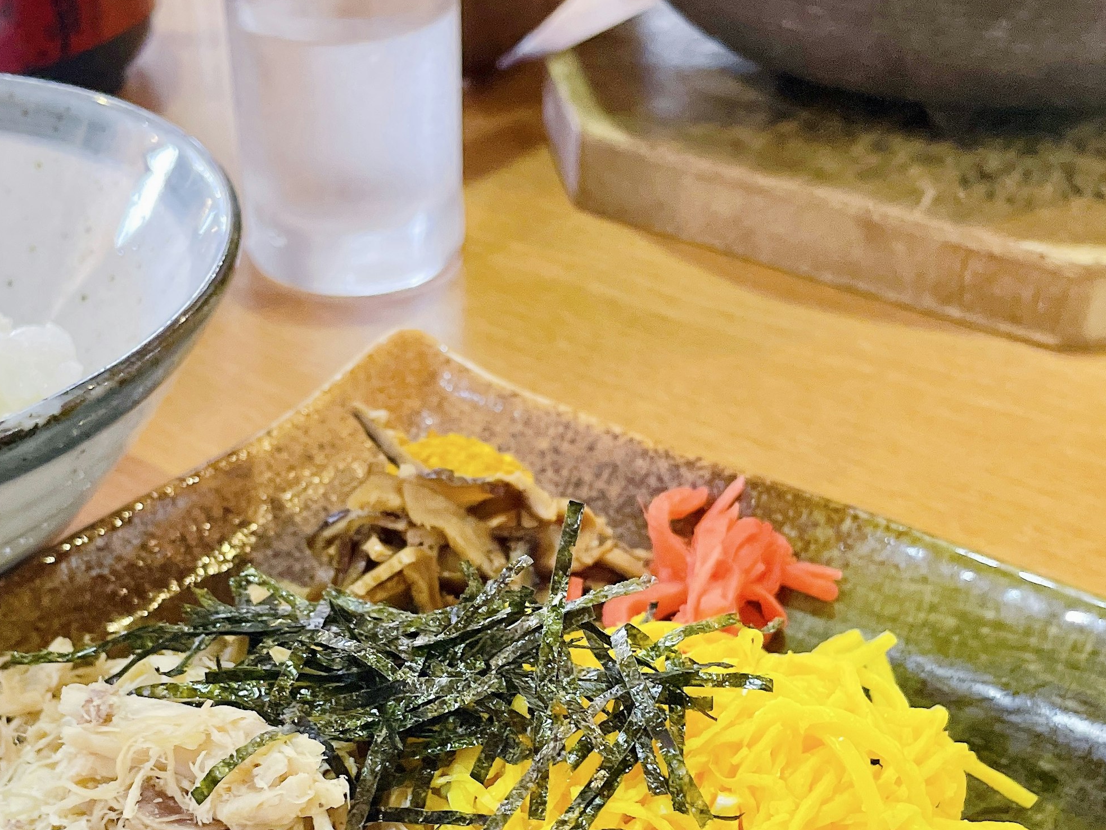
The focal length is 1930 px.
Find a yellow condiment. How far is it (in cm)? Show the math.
Pixel: (465, 455)
Edge pixels: (406, 444), (529, 472)
Apparent size = √((529 - 406)² + (472 - 444)²) = 126 px
Real size ≈ 2.0 cm
Depth = focal length · real size / apparent size = 1930 · 2.0 / 126 = 30.6 cm
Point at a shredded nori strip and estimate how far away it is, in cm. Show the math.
Pixel: (450, 697)
Edge pixels: (9, 658), (767, 684)
Apparent size = √((767 - 9)² + (684 - 658)²) = 758 px
Real size ≈ 10.2 cm
Depth = focal length · real size / apparent size = 1930 · 10.2 / 758 = 26.0 cm
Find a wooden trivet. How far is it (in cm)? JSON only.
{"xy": [1013, 180], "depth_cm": 39.5}
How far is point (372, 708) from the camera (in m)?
0.26
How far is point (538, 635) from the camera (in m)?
0.26
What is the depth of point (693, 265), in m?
0.42
